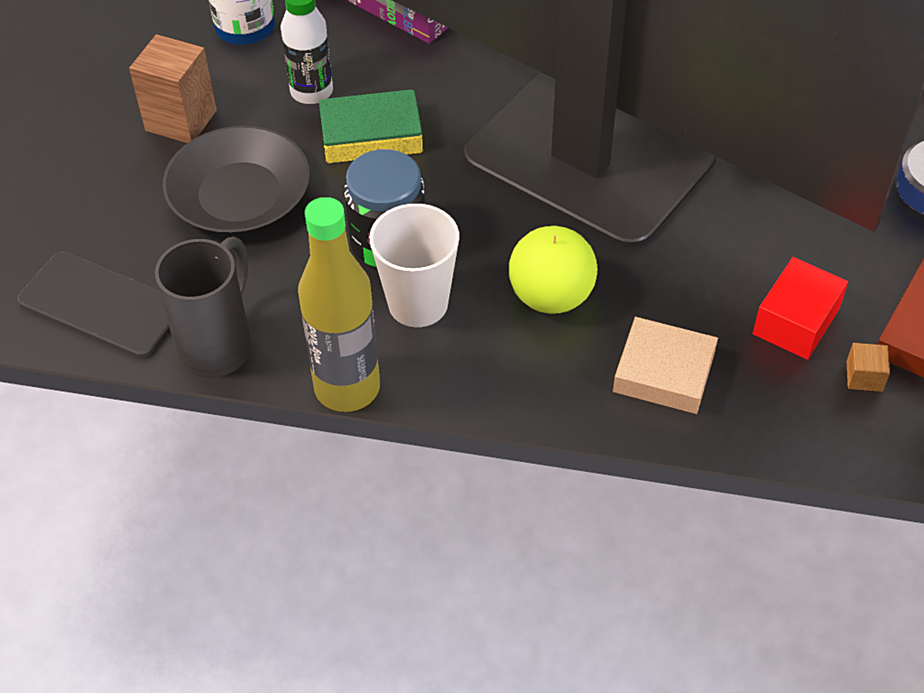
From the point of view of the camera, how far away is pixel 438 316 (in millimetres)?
1331

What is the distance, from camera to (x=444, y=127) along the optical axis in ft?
4.891

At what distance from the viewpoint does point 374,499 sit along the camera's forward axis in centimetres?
224.2

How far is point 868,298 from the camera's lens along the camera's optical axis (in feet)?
4.418

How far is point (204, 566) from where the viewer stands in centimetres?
217.5

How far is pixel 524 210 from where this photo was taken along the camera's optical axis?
1.419 metres

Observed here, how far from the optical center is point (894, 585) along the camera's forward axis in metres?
2.142

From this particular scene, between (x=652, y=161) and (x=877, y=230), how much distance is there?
230 mm

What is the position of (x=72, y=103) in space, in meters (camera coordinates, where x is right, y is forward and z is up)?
(-0.414, 1.519, 0.259)

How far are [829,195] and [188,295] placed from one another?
58.7 centimetres

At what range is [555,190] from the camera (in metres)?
1.421

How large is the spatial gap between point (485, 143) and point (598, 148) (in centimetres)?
12.8

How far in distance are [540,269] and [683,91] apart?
0.213 metres

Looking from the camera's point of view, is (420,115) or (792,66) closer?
(792,66)

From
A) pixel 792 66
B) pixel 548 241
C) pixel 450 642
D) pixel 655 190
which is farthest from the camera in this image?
pixel 450 642

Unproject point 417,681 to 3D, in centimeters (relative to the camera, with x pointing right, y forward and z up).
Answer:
(-6.4, 205.8, -48.3)

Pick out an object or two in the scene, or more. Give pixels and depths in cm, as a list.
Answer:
- mug (211,317): 123.4 cm

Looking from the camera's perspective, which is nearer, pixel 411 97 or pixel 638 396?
pixel 638 396
